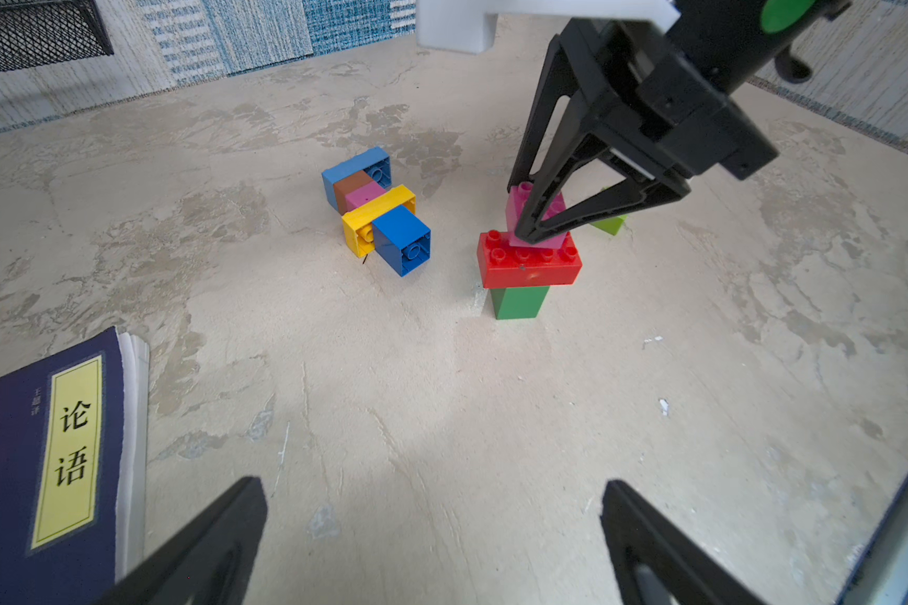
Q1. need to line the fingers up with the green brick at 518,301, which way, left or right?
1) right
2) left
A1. 1)

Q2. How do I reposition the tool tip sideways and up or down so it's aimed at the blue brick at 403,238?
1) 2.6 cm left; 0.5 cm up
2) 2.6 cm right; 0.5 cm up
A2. 1)

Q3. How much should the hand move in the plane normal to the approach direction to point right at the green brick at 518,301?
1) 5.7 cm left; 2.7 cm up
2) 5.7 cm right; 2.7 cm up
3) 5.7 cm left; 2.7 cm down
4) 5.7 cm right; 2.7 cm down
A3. 4)

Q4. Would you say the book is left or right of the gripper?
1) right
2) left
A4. 2)

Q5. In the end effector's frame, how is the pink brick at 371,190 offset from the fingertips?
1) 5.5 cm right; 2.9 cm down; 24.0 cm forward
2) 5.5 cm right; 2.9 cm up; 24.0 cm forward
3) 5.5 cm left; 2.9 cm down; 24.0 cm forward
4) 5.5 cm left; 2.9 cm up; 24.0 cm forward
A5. 4)

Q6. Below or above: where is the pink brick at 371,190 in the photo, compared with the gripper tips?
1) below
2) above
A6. 2)

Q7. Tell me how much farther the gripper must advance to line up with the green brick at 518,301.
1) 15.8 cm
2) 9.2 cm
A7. 1)

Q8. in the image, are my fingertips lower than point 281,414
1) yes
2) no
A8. 1)

